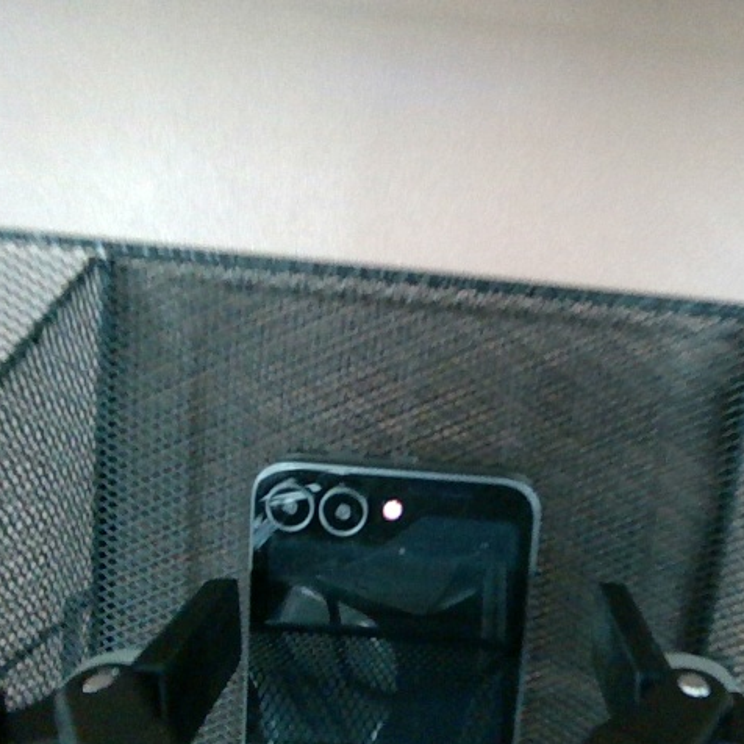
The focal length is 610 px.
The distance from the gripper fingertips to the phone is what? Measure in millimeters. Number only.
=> 20
